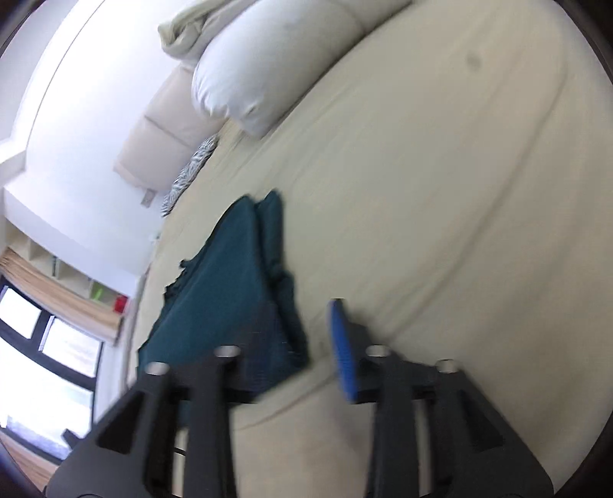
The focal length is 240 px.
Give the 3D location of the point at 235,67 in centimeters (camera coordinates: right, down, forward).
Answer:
(-11.8, -33.0, 32.9)

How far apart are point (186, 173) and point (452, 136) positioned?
4.434ft

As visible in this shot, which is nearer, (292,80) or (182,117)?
(292,80)

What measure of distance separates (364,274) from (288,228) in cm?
9.4

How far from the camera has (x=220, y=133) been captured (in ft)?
4.007

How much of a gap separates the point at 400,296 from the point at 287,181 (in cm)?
17.9

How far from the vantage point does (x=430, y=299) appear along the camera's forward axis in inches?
3.40

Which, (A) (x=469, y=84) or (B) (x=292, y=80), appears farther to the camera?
(B) (x=292, y=80)

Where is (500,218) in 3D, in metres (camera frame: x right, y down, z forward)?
(0.085, -0.013, 0.073)

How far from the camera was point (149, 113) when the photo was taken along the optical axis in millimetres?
1164

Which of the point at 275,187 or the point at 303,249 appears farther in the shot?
the point at 275,187

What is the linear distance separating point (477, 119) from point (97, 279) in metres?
2.426

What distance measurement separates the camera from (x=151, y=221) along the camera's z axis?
175.0cm

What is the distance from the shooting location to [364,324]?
0.106 meters

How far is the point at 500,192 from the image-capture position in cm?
7.6

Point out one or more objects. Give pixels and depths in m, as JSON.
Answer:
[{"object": "garment", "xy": [222, 276], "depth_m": 0.224}]

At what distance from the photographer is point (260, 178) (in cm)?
30.8

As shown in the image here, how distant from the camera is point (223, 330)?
18.2cm
